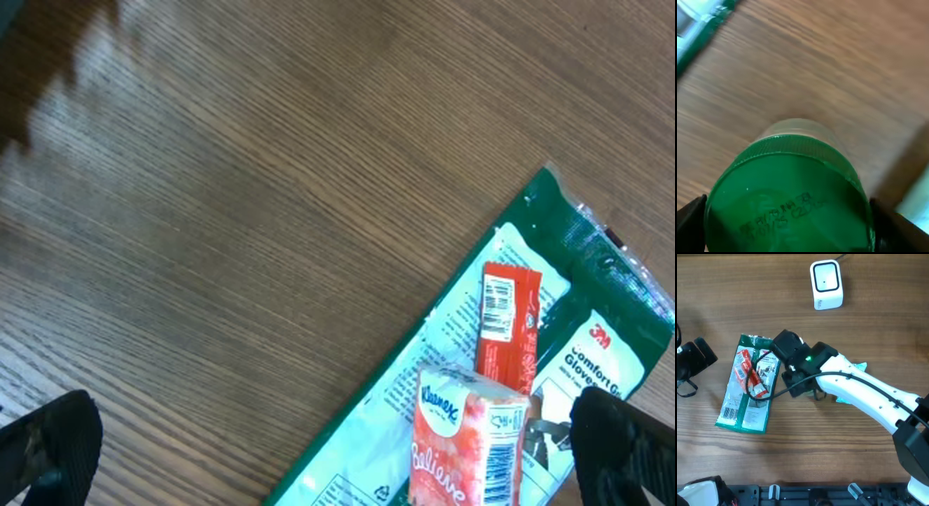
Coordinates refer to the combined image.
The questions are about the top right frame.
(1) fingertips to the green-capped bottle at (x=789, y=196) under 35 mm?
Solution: yes
